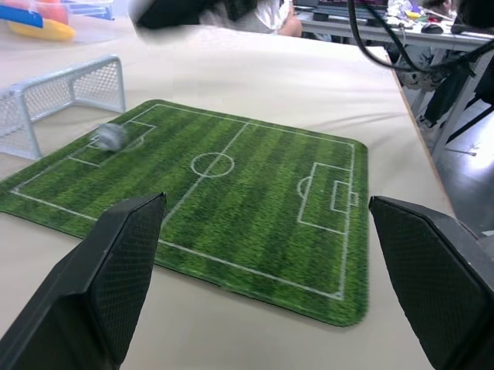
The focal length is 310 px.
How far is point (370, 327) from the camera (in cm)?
13.9
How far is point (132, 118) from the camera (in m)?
0.299
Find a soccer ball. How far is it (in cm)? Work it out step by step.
Pixel: (113, 137)
Edge pixels: (98, 137), (123, 137)
Size in pixels = 123 - 98 = 25 px
Physical size ≈ 1.9 cm
Distance from the camera = focal length × physical size / size in pixels = 310 × 1.9 / 25 = 23.6 cm
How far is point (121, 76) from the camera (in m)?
0.296
